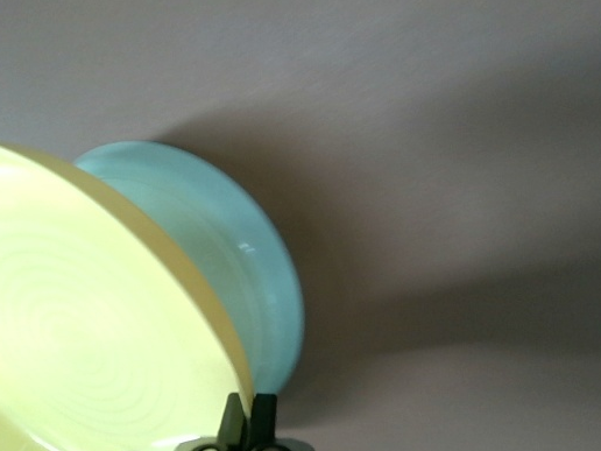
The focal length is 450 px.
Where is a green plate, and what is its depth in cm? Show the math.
Location: (247, 279)
Edges: (134, 141), (299, 353)
Size in pixels = √((299 − 134)² + (353 − 141)²) = 269 px
True size ≈ 13.8 cm
Distance = focal length × true size / size in pixels = 450 × 13.8 / 269 = 23.1 cm
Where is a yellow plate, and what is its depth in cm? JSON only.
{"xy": [49, 325], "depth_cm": 19.2}
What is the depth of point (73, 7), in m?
0.217
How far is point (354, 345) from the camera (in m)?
0.229
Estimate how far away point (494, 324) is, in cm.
20.0
